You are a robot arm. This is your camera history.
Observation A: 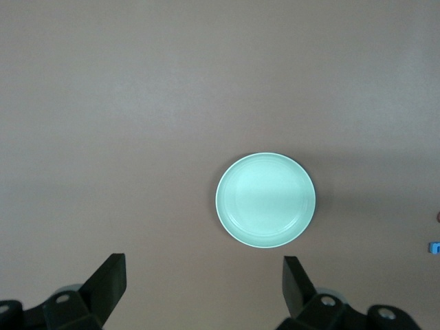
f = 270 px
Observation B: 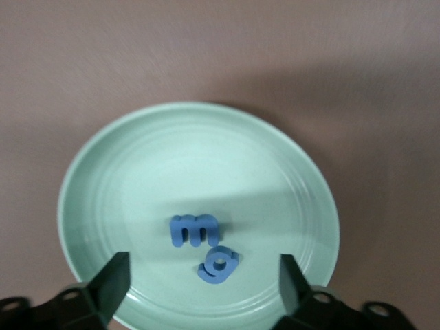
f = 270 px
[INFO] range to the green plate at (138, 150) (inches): 8
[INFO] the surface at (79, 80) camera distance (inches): 7
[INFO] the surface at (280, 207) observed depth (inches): 8
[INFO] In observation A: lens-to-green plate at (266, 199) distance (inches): 22
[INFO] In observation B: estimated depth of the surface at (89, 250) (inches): 8
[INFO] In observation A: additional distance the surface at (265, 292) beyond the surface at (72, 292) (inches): 19
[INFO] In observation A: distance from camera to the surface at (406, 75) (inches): 20
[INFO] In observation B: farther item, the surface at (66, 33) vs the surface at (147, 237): surface at (147, 237)
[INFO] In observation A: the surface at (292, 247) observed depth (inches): 23
